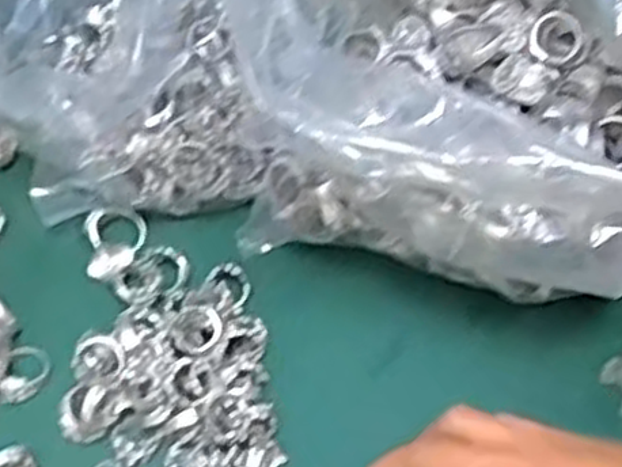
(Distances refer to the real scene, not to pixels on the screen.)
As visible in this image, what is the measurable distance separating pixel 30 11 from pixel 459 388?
300mm

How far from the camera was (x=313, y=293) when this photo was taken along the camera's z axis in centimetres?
47.5

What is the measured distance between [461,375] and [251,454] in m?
0.10

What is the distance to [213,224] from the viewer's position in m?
0.50

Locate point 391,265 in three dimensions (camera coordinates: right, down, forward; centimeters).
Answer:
(4.1, 1.6, 47.5)

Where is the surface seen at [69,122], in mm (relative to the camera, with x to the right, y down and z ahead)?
(-119, -55, 490)

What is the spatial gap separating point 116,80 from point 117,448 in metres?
0.18

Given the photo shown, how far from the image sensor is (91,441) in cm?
44.4

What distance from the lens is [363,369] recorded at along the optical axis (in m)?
0.45

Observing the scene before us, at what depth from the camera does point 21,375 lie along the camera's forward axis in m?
0.47

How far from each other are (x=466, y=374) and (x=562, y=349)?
0.05m

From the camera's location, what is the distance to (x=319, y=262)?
482mm

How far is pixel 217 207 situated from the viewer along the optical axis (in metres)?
0.50

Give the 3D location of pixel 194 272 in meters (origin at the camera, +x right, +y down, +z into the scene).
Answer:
(-0.058, 0.020, 0.496)

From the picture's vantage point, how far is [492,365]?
44.5 centimetres

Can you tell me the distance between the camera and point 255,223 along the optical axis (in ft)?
1.59

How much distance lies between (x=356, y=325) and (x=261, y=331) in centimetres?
4.6

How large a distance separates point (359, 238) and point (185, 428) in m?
0.12
